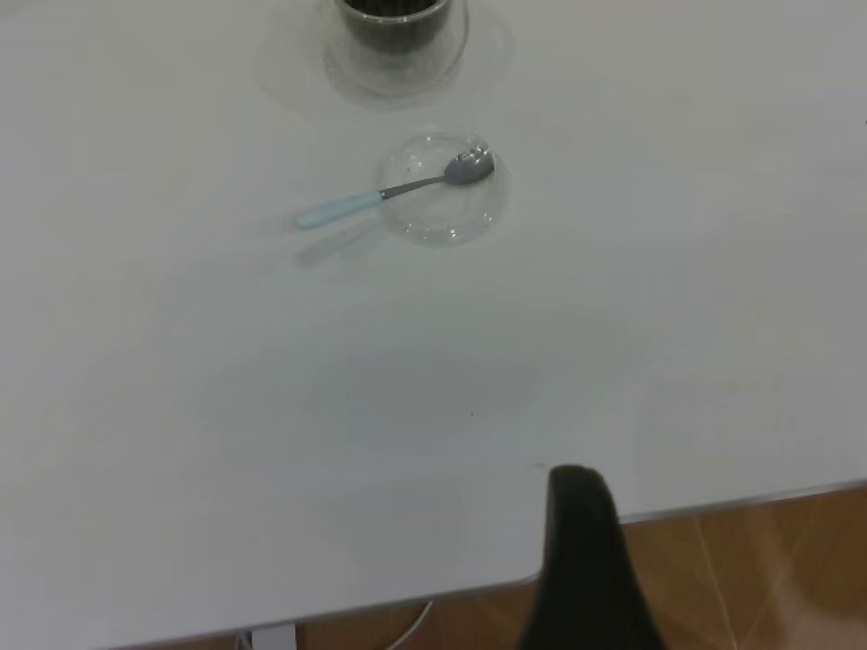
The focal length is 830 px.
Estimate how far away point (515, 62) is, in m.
0.61
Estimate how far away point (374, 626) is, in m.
1.24
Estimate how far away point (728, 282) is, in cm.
53.2
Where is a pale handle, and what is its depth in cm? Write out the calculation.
Position in the image: (332, 210)
Edge pixels: (296, 223), (381, 195)
Size in the image = √((381 - 296)² + (223 - 195)²) = 89 px
Real size ≈ 6.0 cm
Depth = focal length · real size / size in the image = 830 · 6.0 / 89 = 56.0 cm
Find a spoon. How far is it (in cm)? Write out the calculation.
Position in the image: (470, 165)
Edge pixels: (302, 229), (491, 158)
Size in the image = √((491 - 302)² + (229 - 158)²) = 202 px
Real size ≈ 13.7 cm
Depth = focal length · real size / size in the image = 830 · 13.7 / 202 = 56.3 cm
